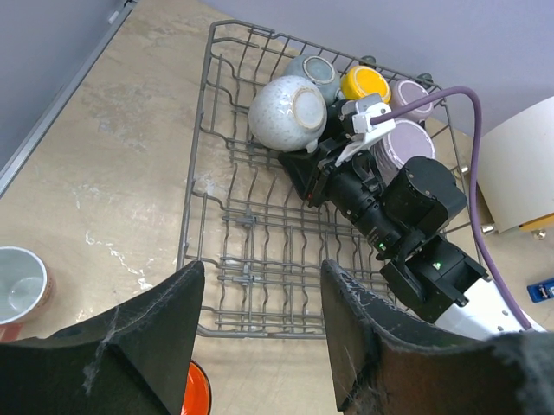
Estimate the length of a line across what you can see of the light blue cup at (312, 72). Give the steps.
True size ≈ 8.5 cm
Edge pixels: (293, 58), (338, 91)
Size in the image = sqrt((338 - 293)^2 + (91 - 58)^2) = 56 px
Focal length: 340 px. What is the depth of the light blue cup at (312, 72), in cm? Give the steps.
Distance from the camera = focal length * true size / size in the image = 340 * 8.5 / 56 = 51.6 cm
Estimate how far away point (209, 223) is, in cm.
47.0
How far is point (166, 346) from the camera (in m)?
0.10
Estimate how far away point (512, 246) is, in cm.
66.4
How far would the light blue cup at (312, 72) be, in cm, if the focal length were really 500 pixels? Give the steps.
Distance from the camera = focal length * true size / size in the image = 500 * 8.5 / 56 = 75.9 cm
